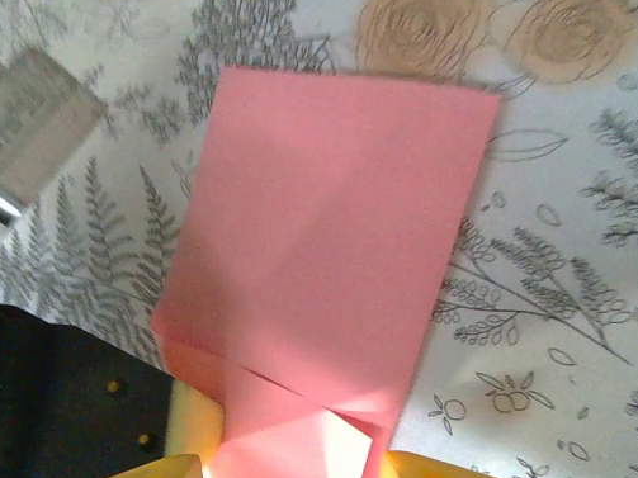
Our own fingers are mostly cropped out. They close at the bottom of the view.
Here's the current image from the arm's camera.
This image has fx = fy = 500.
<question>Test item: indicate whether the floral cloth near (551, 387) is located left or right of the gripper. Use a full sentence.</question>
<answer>With the gripper as reference, the floral cloth near (551, 387) sits to the right.</answer>
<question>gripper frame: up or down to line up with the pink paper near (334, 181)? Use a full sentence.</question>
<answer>In the gripper frame, pointing straight at the pink paper near (334, 181) requires the gripper to move up.</answer>
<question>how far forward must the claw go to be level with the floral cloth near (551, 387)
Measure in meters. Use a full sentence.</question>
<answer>Along the tool axis, the floral cloth near (551, 387) sits beyond the tool tip by 0.034 meters.</answer>
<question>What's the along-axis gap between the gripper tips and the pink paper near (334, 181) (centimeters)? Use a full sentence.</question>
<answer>In the pointing direction, the distance still to close between the jaws and the pink paper near (334, 181) is 8.8 centimeters.</answer>
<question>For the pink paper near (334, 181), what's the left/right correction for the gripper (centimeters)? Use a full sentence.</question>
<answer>The sideways correction needed to align the end effector with the pink paper near (334, 181) is 1.5 centimeters to the right.</answer>
